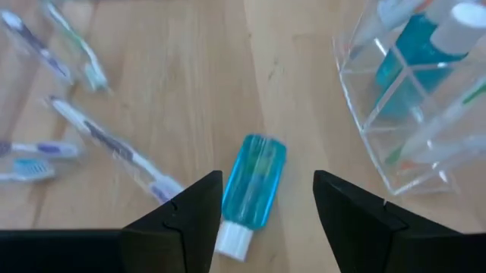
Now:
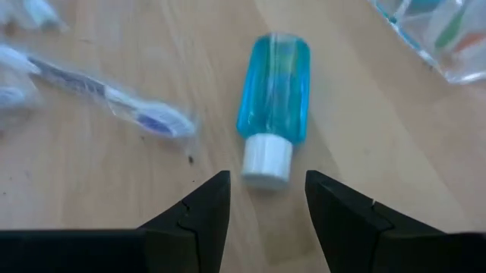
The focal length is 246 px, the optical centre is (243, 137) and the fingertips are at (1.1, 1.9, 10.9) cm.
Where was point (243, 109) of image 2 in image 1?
[226, 190]
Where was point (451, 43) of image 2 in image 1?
[394, 164]
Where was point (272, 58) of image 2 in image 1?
[254, 158]
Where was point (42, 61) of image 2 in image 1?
[92, 126]
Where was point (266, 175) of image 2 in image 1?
[229, 255]
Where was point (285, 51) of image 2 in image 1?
[266, 154]
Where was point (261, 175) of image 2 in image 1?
[226, 254]
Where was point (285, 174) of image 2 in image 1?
[242, 256]
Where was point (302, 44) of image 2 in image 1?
[281, 149]
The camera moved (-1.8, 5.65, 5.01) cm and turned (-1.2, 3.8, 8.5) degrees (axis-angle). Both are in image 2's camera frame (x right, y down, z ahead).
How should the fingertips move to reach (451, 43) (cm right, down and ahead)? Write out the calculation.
Same point in image 1: (394, 164)
Lens distortion: small
Without the rotation = (394, 164) rotated by (1.2, -3.8, -8.5) degrees = (374, 137)
Shift in y = 137 - 43 = 94 px
Pixels from centre = 137 - 137 = 0 px
Depth = (focal length · move down - pixels from centre · move ahead) / shift = (246 · 5.65 - 0 · 5.01) / 94 = (1389.9 - 0) / 94 = 1389.9 / 94 = 14.8 cm
Right of the camera = (x - centre x) · depth / focal length = (451 - 243) · 14.8 / 246 = 12.5 cm
Down from the camera = (y - centre y) · depth / focal length = (43 - 137) · 14.8 / 246 = -5.7 cm
From the fingertips = (right, down, depth) - fingertips = (12.5, -5.7, 14.8) - (1.1, 1.9, 10.9) = (11.4, -7.6, 3.9) cm
Between the fingers? no
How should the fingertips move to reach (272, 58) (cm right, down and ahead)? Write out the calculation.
Same point in image 1: (254, 158)
Lens distortion: small
Without the rotation = (254, 158) rotated by (1.2, -3.8, -8.5) degrees = (240, 152)
Shift in y = 152 - 58 = 94 px
Pixels from centre = 152 - 137 = 15 px
Depth = (focal length · move down - pixels from centre · move ahead) / shift = (246 · 5.65 - 15 · 5.01) / 94 = (1389.9 - 75.15) / 94 = 1314.75 / 94 = 14.0 cm
Right of the camera = (x - centre x) · depth / focal length = (272 - 243) · 14.0 / 246 = 1.7 cm
Down from the camera = (y - centre y) · depth / focal length = (58 - 137) · 14.0 / 246 = -4.5 cm
From the fingertips = (right, down, depth) - fingertips = (1.7, -4.5, 14.0) - (1.1, 1.9, 10.9) = (0.6, -6.4, 3.1) cm
Between the fingers? no
